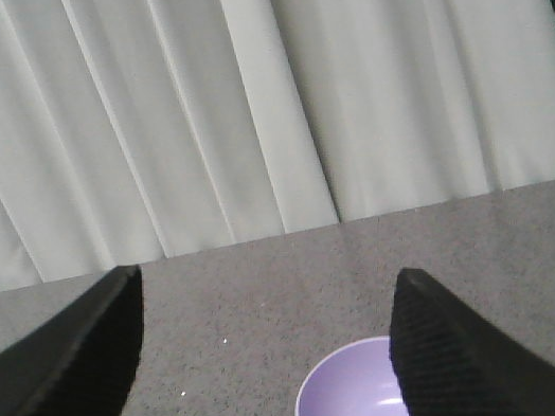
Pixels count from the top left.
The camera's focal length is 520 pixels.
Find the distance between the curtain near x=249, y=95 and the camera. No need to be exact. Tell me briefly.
Estimated at 79 cm.
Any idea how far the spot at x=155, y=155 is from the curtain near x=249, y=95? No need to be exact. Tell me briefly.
Approximately 20 cm.
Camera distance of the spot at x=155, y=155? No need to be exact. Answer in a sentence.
It's about 87 cm away.
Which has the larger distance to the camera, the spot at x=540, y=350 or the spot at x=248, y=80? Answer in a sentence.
My answer is the spot at x=248, y=80.
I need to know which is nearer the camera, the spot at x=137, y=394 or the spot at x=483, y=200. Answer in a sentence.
The spot at x=137, y=394 is in front.
